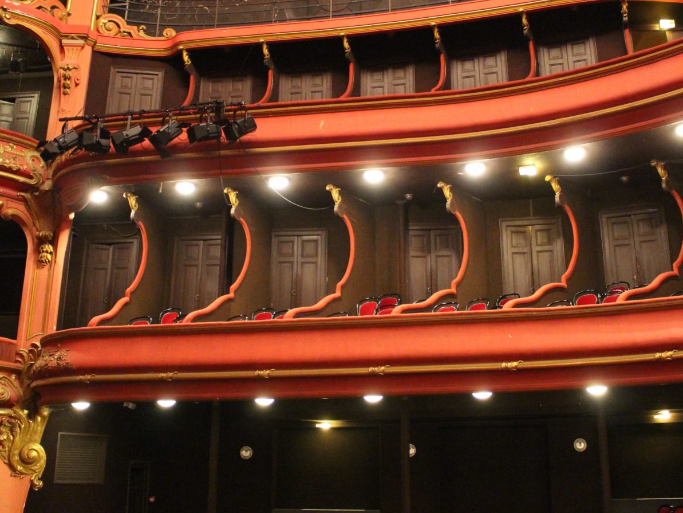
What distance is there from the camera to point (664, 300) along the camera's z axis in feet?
23.2

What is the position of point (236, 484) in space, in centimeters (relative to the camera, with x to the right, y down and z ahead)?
(-155, 338, 1095)

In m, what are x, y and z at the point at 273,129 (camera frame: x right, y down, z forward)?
(-0.87, -1.62, 9.31)

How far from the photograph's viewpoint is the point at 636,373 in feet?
23.5

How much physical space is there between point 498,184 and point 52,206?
20.9 ft

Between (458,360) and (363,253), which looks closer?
(458,360)

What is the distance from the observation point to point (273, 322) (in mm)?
8223

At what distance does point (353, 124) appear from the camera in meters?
9.16

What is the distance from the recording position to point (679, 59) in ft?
25.5

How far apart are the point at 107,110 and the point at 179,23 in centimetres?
245

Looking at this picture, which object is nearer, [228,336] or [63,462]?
[228,336]

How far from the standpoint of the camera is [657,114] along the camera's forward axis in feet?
26.0

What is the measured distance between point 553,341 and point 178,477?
6.50 m

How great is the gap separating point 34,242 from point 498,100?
6.76 m

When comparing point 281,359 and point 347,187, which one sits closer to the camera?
point 281,359

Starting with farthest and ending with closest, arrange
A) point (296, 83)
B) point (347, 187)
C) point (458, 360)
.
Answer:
point (296, 83) > point (347, 187) > point (458, 360)

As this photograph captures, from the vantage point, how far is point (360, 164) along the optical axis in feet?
30.2

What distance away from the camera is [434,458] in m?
10.9

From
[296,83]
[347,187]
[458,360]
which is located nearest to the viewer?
[458,360]

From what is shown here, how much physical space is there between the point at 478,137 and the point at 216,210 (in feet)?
14.6

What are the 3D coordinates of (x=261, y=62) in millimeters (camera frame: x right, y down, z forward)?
(-1353, -3281, 12315)

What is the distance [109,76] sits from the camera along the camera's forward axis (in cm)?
1178

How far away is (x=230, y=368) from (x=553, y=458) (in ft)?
16.2
